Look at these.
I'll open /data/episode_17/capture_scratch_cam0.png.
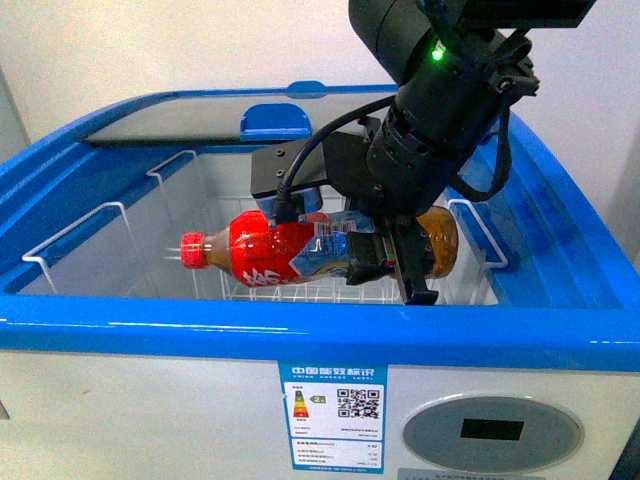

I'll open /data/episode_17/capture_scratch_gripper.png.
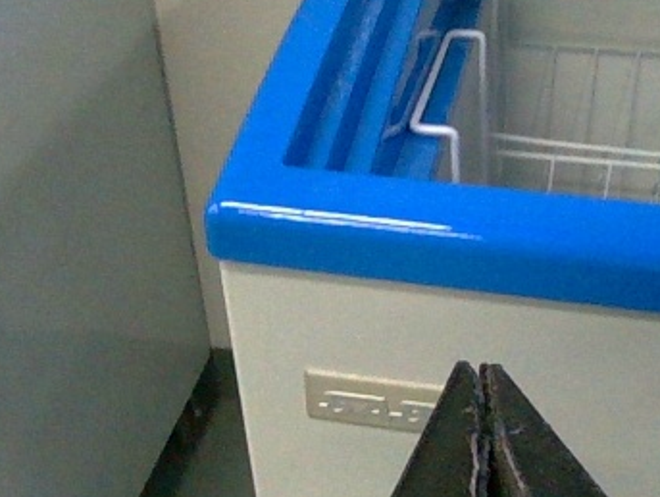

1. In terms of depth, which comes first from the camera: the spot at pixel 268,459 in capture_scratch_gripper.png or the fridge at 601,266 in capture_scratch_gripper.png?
the fridge at 601,266 in capture_scratch_gripper.png
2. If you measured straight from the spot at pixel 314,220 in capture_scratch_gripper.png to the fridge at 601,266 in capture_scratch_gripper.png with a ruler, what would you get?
9.1 cm
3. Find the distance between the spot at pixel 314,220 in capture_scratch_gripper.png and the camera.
25.0 cm
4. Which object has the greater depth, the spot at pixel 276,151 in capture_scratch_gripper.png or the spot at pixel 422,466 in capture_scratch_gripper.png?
the spot at pixel 276,151 in capture_scratch_gripper.png
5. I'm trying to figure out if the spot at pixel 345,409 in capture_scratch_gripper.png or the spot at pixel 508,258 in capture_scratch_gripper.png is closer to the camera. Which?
the spot at pixel 508,258 in capture_scratch_gripper.png
